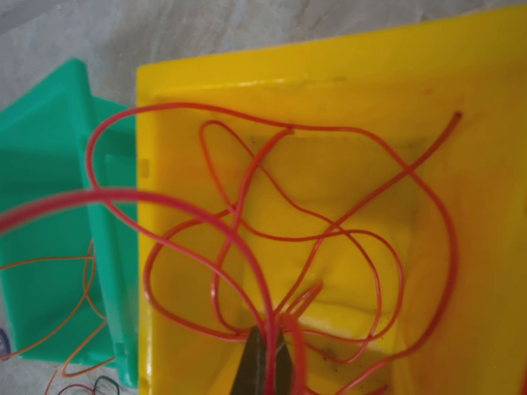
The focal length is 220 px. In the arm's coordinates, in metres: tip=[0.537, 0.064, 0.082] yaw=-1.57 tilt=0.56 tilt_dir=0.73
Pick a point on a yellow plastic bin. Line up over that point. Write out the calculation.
Yellow plastic bin: pixel (502, 66)
Spot straight below the gripper: (298, 285)
Gap right in the image ≈ 0.062 m
Gap up in the image ≈ 0.081 m
Image right, in the arm's axes = (cos(yaw), sin(yaw)) = (cos(-1.57), sin(-1.57)) = (0.001, -1.000)
Image up, in the arm's axes = (-sin(yaw), cos(yaw)) = (1.000, 0.001)
Move = gap right × image right + gap up × image up = 0.062 × (0.001, -1.000) + 0.081 × (1.000, 0.001) = (0.081, -0.062) m
New position = tip + move = (0.537, 0.064) + (0.081, -0.062) = (0.618, 0.002) m
Distance to move = √(0.081² + (-0.062)²) = 0.102 m
Lined up before moving (within 0.02 m)? 0.102 ≥ 0.02, so no
